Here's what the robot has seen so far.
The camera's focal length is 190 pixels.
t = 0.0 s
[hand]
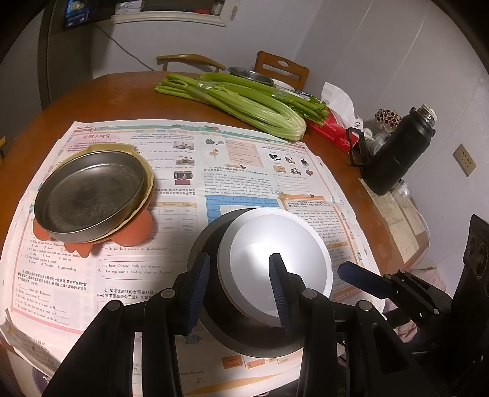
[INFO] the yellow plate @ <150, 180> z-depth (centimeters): 18.4
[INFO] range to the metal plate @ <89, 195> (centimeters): 16.2
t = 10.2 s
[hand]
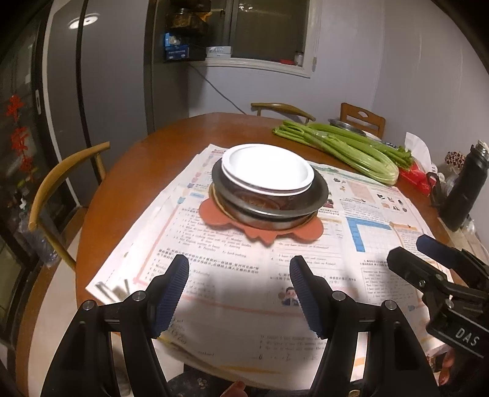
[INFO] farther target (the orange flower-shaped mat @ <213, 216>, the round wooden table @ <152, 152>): round wooden table
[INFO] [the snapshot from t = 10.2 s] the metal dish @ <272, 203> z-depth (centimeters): 19.0
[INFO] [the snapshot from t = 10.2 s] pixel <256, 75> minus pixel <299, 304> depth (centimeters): 98.1
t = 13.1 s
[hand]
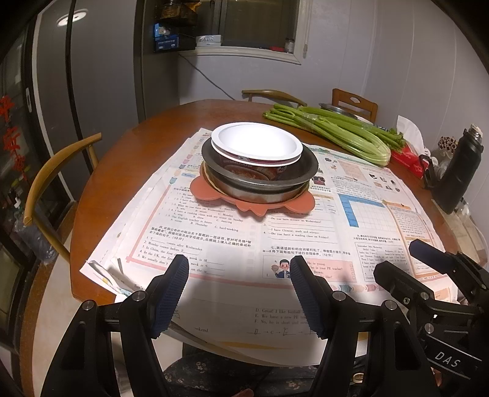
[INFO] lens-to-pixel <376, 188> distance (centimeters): 32.4
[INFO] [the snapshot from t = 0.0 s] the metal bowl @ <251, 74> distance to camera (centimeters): 56.7
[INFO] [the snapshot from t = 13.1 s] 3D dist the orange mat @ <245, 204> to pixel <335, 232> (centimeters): 12.6
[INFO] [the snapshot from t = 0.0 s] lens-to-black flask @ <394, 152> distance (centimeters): 34.1
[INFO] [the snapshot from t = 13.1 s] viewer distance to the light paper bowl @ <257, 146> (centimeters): 23.7
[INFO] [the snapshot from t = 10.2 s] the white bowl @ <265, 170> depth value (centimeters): 23.0
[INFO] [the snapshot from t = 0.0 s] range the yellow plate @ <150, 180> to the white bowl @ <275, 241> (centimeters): 14.6
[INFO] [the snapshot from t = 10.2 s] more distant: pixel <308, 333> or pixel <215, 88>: pixel <215, 88>
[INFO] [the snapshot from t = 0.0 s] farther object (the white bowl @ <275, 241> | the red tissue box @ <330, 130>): red tissue box
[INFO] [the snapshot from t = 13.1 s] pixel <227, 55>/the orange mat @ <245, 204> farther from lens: pixel <227, 55>
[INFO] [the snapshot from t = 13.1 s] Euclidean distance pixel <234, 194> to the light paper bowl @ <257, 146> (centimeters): 7.6
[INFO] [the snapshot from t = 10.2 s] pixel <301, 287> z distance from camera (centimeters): 9.4
